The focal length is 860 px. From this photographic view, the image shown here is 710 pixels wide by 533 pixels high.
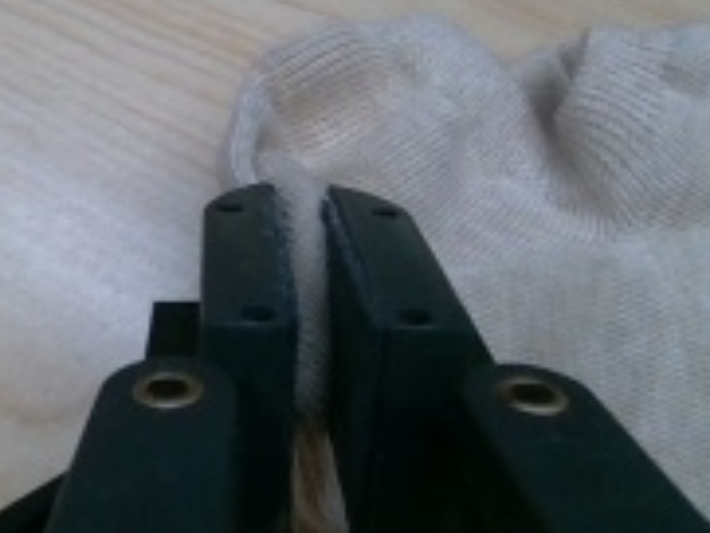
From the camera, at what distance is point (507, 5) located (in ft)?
0.559

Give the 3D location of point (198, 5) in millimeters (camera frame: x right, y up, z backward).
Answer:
(-29, 48, -153)

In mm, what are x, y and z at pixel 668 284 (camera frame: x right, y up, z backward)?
(45, -2, -132)

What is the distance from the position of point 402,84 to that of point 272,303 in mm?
61

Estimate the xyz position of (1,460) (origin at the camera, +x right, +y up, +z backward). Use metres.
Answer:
(-0.047, -0.026, -0.109)

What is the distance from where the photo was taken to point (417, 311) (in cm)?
8.0

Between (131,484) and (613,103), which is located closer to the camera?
(131,484)

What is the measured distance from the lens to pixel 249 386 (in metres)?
0.076

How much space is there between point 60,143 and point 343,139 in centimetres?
4.7

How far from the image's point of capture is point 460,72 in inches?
5.26

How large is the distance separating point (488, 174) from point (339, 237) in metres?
0.043

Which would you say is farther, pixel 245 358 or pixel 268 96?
pixel 268 96

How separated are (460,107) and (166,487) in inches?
3.43

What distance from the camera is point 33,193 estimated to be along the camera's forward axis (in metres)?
0.128

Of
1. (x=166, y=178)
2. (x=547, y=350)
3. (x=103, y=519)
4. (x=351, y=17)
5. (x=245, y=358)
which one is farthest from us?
(x=351, y=17)

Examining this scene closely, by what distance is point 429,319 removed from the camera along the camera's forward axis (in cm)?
7.9

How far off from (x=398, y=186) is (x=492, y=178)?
15 millimetres

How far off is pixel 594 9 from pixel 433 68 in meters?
0.059

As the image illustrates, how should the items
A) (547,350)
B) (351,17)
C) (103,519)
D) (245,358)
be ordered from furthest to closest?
(351,17), (547,350), (245,358), (103,519)

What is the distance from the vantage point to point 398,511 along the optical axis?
3.15 inches

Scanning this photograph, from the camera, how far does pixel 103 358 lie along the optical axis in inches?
4.68

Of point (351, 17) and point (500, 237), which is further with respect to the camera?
point (351, 17)

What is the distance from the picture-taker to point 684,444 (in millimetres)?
111
